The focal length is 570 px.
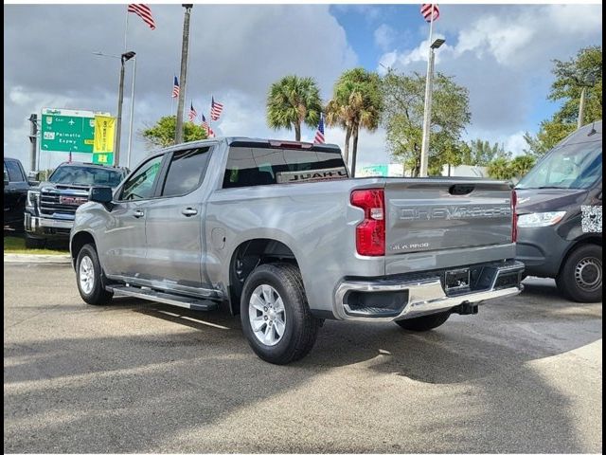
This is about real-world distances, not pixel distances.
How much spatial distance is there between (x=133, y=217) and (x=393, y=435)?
397 cm

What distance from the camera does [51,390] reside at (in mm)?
4039

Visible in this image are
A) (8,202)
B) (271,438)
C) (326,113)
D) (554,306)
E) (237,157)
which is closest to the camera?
(271,438)

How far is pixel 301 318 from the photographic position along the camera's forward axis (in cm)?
443

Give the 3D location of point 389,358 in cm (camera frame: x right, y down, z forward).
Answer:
(76, 115, 503)

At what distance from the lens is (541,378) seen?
4.59 m

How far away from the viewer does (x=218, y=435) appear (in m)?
3.38

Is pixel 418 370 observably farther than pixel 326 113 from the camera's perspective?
No

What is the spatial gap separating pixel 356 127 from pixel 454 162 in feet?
22.6

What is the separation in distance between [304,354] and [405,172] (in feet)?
124

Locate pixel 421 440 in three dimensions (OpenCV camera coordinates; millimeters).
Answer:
(700, 1253, 3375)

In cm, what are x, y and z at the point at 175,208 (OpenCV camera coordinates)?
(-126, -19, 568)

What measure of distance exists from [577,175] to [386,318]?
5.53 meters

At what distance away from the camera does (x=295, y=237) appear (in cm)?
443

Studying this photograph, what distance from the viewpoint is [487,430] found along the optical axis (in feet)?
11.5

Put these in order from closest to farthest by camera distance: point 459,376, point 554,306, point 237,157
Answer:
point 459,376
point 237,157
point 554,306

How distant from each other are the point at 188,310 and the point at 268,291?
2.37m

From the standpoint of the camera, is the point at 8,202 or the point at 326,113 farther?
the point at 326,113

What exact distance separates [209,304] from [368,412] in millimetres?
2001

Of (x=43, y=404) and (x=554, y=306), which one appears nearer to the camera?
(x=43, y=404)

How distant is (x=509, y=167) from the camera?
66.2m

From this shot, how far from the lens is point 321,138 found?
88.5 feet

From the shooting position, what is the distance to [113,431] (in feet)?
11.2
